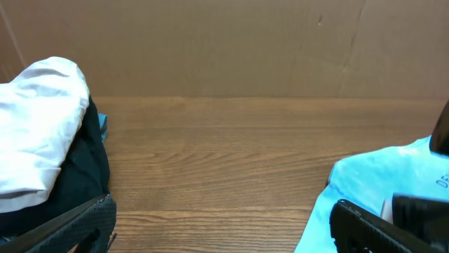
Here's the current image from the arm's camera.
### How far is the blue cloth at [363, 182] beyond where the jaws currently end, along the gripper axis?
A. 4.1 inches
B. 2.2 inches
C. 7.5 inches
C

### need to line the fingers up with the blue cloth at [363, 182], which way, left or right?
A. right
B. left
A

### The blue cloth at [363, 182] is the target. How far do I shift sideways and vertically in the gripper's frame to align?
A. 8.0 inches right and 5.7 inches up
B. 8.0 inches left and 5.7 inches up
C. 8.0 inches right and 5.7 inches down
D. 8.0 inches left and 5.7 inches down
C

